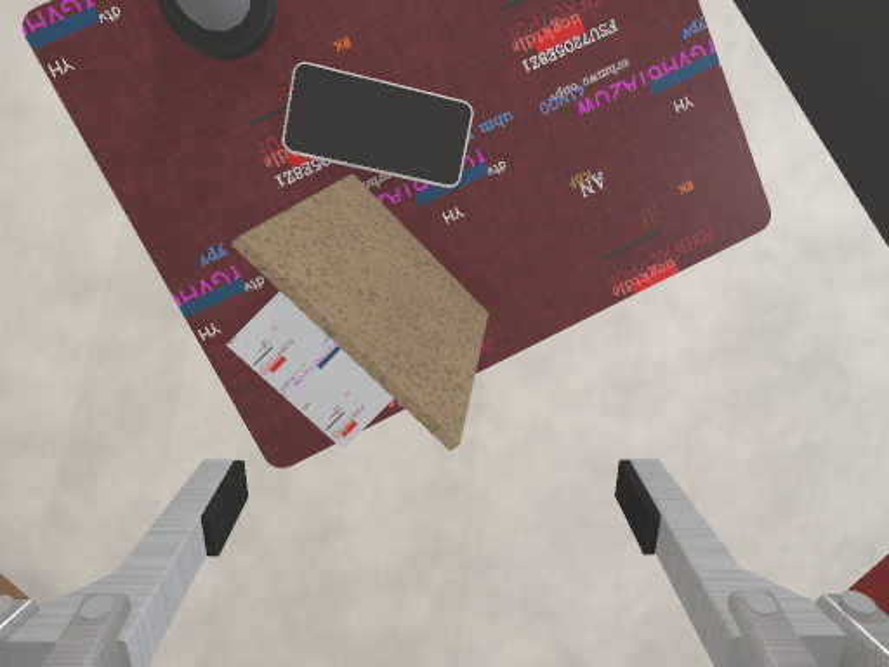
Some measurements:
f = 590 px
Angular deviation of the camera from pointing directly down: 11 degrees
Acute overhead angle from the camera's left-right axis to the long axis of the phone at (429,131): 11 degrees
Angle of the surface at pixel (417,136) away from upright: 90 degrees
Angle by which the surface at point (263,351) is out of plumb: 90 degrees
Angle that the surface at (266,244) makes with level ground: 66 degrees
